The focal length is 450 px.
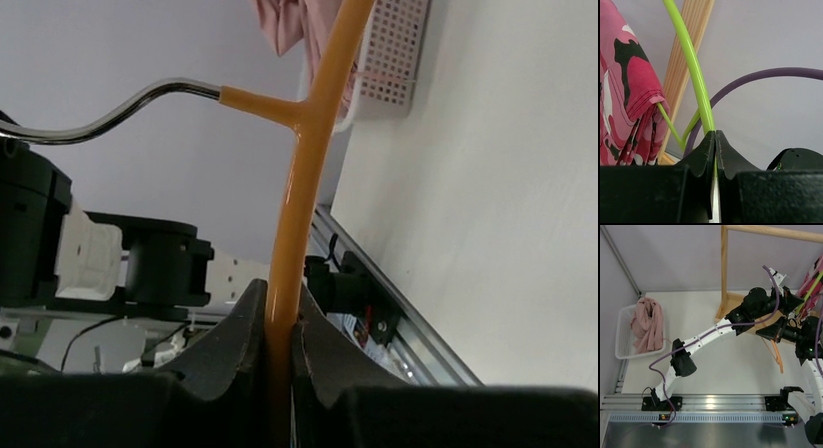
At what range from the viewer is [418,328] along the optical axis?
1.876 feet

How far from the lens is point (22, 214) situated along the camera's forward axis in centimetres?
18.6

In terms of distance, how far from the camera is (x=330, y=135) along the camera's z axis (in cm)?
10.3

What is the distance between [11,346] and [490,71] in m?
0.962

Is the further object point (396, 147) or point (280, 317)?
point (396, 147)

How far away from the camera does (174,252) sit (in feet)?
1.388

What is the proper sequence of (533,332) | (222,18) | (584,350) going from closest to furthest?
1. (584,350)
2. (533,332)
3. (222,18)

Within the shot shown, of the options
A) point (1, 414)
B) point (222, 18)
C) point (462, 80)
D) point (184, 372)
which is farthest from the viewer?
point (222, 18)

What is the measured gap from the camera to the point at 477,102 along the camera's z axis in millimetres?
513

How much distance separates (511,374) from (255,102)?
415 millimetres

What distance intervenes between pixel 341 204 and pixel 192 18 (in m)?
0.422

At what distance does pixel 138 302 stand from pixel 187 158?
0.507 meters

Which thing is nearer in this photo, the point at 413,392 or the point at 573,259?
the point at 413,392

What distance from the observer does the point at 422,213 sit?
23.24 inches

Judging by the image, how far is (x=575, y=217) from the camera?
37.6 centimetres

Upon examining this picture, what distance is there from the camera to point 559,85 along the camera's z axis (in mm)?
406

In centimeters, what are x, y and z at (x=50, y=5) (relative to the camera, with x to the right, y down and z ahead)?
(-40.4, -35.4, 71.4)

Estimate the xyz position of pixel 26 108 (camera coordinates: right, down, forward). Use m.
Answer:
(-0.470, -0.200, 0.760)

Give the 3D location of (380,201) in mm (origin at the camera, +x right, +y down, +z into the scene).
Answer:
(127, -35, 704)

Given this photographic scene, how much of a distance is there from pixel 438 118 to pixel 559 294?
28.1 centimetres

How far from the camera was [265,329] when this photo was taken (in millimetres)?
100

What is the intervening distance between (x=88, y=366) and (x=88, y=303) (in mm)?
673
